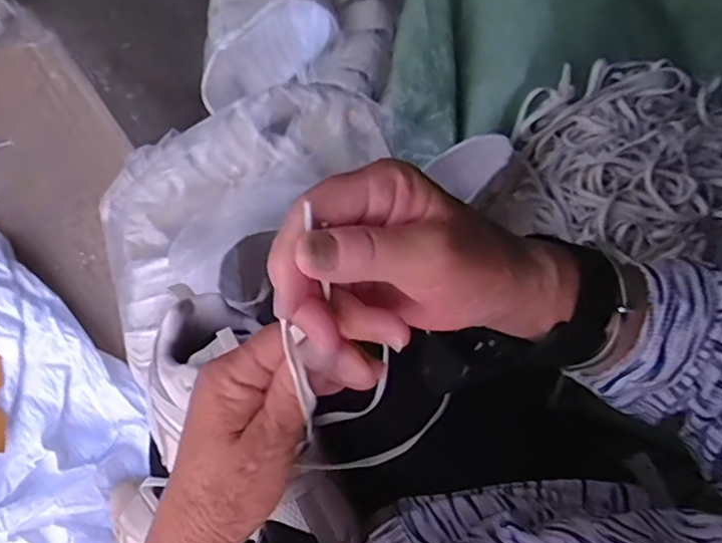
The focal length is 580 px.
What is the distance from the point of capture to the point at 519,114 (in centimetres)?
79.1

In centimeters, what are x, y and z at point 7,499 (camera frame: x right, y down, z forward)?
(-46.0, 29.6, 68.5)

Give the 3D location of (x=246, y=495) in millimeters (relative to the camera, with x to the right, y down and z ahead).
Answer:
(-50, 98, 242)

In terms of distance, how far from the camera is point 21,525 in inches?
26.57

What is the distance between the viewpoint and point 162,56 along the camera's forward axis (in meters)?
1.026

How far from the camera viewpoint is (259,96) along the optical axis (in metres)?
0.750

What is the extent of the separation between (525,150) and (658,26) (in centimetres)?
23.3

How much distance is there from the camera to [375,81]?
812 millimetres

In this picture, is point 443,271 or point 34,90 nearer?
point 443,271

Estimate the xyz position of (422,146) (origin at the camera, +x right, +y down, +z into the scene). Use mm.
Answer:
(78, -164, 794)

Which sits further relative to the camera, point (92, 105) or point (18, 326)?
point (92, 105)

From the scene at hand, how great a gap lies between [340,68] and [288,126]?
124mm

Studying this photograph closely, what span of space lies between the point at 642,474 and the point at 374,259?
1.816 ft

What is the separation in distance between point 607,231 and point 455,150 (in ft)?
0.679

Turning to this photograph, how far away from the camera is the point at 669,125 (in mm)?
744

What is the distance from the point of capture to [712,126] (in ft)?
2.698

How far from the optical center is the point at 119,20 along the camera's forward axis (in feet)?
3.433

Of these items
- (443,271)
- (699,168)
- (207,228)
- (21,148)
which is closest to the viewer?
(443,271)

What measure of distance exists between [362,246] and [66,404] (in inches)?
27.67

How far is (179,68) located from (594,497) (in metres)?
0.926

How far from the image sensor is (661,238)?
704 millimetres

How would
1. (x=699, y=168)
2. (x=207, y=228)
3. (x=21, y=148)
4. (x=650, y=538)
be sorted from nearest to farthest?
(x=650, y=538) → (x=207, y=228) → (x=699, y=168) → (x=21, y=148)
